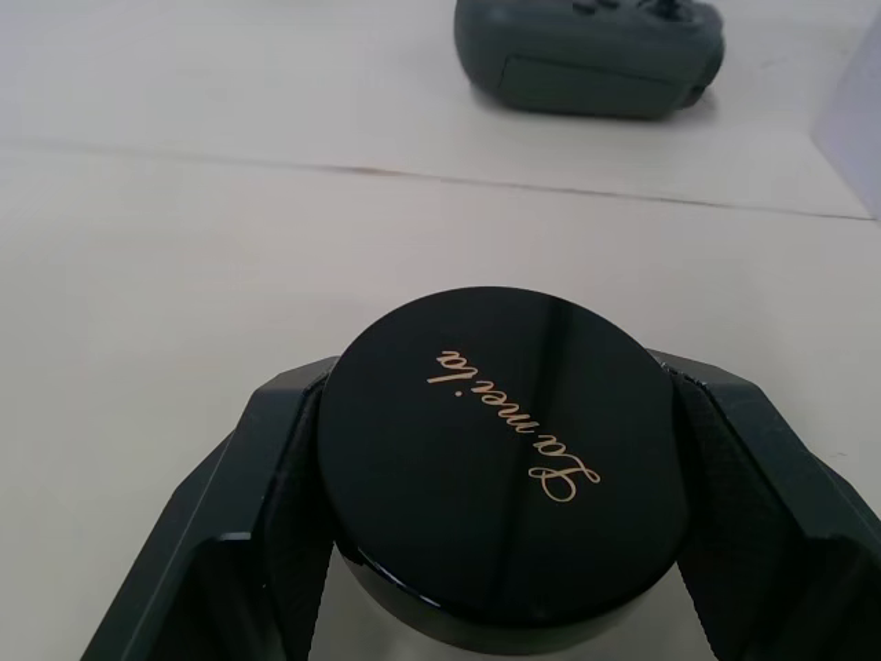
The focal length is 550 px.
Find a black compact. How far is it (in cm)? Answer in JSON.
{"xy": [500, 462], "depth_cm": 6.8}
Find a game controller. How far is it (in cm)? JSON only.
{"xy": [613, 58], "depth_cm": 19.4}
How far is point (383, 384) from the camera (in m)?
0.07
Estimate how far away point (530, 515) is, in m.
0.06
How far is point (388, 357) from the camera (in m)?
0.08
